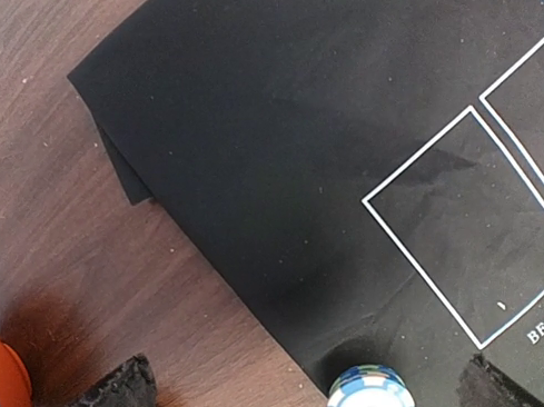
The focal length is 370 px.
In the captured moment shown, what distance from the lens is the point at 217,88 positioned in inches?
6.87

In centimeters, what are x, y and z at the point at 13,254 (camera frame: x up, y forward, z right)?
(-3.6, 22.0, -18.2)

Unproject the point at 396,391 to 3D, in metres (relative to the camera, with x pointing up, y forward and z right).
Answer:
(-0.082, 0.142, 0.053)

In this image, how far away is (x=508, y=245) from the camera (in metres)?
0.152

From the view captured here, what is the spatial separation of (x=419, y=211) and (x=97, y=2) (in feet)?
0.751

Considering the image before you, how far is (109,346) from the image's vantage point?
20.3cm

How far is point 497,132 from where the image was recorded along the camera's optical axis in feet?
0.499

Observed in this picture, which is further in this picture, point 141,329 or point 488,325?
point 141,329

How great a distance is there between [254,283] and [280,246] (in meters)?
0.022

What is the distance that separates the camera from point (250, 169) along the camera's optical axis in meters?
0.173

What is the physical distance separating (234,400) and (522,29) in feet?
0.822

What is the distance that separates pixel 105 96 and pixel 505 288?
0.223 metres

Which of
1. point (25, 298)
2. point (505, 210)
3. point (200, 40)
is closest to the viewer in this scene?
point (505, 210)

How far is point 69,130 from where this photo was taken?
20.5 centimetres

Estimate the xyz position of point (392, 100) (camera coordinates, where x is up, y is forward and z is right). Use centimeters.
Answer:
(4.7, 16.1, 5.5)

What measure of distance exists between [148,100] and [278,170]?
75mm

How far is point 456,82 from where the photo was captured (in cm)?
15.5

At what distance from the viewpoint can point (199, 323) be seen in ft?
0.620

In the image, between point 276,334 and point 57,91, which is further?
point 57,91

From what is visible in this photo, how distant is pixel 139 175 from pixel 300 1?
0.118 m

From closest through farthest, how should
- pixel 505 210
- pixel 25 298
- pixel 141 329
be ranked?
pixel 505 210
pixel 141 329
pixel 25 298

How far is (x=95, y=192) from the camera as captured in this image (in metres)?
0.201

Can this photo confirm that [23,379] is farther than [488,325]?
Yes
